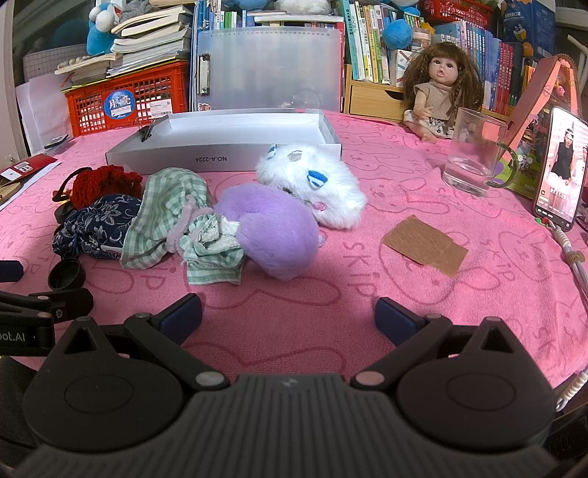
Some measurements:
d(the point at [417, 254], the point at [173, 161]) (cm) = 28
estimated depth of the point at [390, 295] (cm) = 17
more remote of the point at [220, 439] and the point at [346, 206] = point at [346, 206]
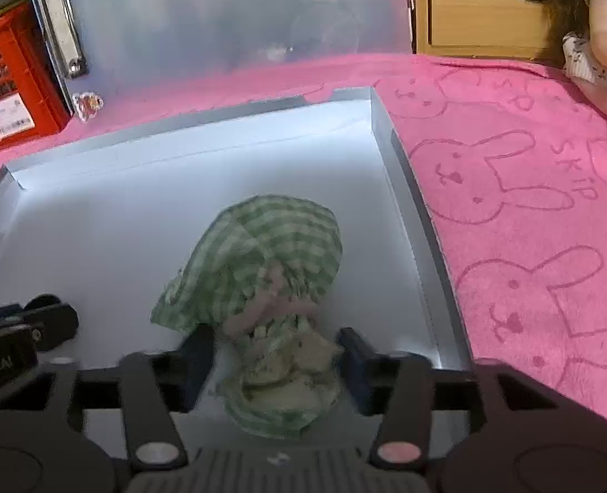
d(the point at [248, 386], the point at [383, 351]) (cm) = 7
estimated depth of the point at [248, 386] (cm) = 12
more remote of the point at [168, 121] and the point at [383, 351] = point at [168, 121]
